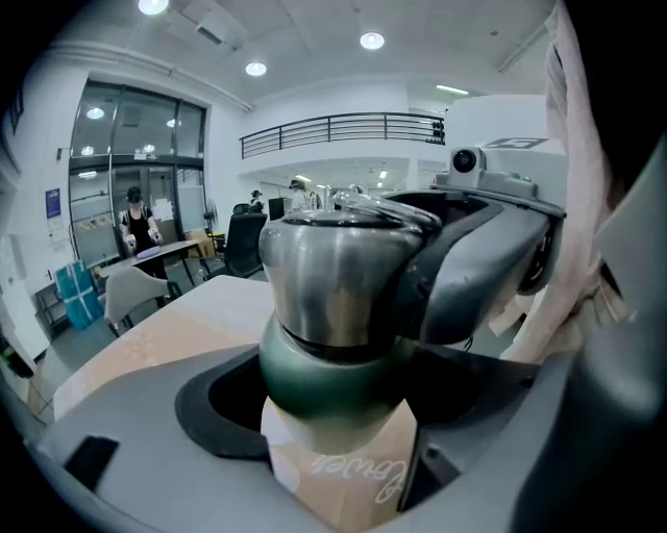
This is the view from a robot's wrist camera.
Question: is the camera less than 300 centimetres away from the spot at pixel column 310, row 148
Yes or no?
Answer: no

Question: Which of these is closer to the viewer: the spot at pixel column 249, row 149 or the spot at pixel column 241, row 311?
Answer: the spot at pixel column 241, row 311

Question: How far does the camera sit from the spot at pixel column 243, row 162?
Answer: about 406 centimetres

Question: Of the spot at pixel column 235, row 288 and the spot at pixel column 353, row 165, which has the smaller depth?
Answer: the spot at pixel column 235, row 288

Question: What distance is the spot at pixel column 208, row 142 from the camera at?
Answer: about 289 centimetres

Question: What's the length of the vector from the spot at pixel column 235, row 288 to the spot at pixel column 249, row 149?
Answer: about 567 centimetres

